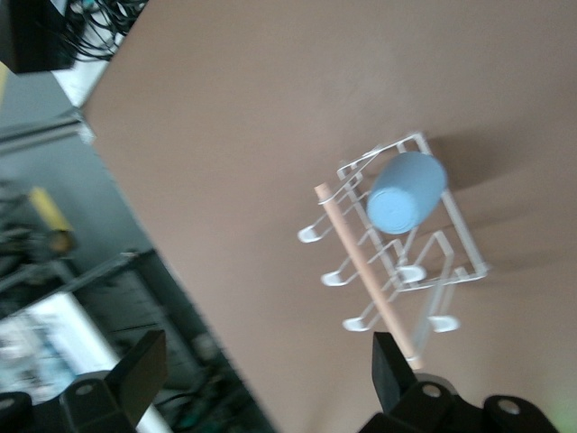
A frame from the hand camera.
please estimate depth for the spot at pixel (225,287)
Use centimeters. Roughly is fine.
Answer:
86 centimeters
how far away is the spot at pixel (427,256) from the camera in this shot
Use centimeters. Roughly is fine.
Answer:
54 centimeters
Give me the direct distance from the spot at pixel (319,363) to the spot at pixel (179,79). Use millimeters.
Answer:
666 millimeters
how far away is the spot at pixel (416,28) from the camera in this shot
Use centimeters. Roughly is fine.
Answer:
41 centimeters
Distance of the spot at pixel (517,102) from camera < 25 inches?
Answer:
yes
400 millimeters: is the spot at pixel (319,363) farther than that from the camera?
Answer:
yes
